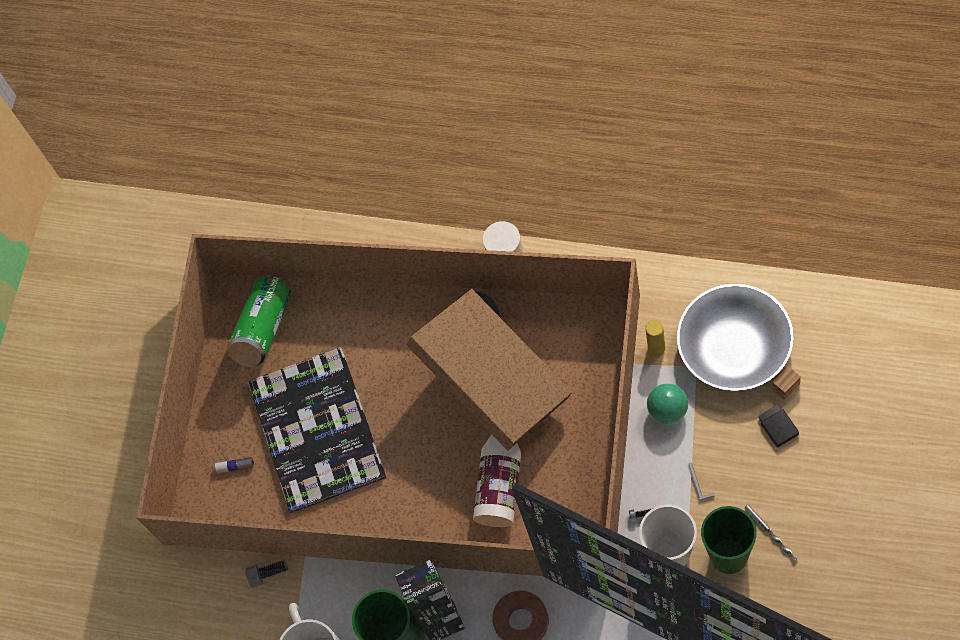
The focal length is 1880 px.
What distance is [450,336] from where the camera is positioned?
243.1 centimetres

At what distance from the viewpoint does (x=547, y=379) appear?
8.023 feet

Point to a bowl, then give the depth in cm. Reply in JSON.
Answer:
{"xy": [735, 337], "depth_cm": 250.1}

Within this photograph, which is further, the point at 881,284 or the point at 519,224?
the point at 519,224

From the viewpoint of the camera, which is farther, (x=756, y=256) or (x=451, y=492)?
(x=756, y=256)

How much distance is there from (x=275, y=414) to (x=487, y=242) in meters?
0.370

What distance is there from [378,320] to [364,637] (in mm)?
454

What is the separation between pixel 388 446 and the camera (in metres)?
2.502

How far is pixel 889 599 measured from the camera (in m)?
2.343

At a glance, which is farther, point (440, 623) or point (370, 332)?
point (370, 332)

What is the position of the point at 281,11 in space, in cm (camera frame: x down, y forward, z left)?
(-63.8, 388.2, 41.1)

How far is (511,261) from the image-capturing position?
2.479 meters

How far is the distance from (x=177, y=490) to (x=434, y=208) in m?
1.266

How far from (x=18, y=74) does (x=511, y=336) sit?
1836 millimetres

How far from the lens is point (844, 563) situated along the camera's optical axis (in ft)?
7.768

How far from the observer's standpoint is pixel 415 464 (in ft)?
8.161

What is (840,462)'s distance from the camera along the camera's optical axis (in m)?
2.420

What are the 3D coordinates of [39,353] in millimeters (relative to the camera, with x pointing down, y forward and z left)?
(47, 2628, 617)
